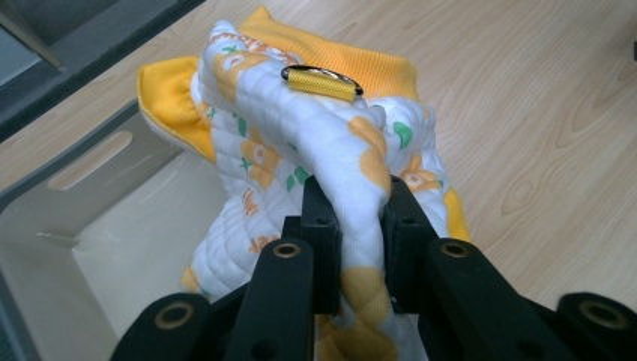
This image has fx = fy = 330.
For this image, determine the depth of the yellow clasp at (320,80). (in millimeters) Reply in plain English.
The depth of the yellow clasp at (320,80) is 100 mm.

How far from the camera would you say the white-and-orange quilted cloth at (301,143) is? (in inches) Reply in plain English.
From the viewpoint of this photo, the white-and-orange quilted cloth at (301,143) is 3.7 in away.

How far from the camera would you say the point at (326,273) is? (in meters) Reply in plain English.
In camera coordinates, the point at (326,273) has a depth of 0.080 m.

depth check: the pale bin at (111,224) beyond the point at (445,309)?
Yep

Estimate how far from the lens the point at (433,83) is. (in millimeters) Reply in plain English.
From where the picture was taken, the point at (433,83) is about 374 mm away.

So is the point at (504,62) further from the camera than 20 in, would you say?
Nope

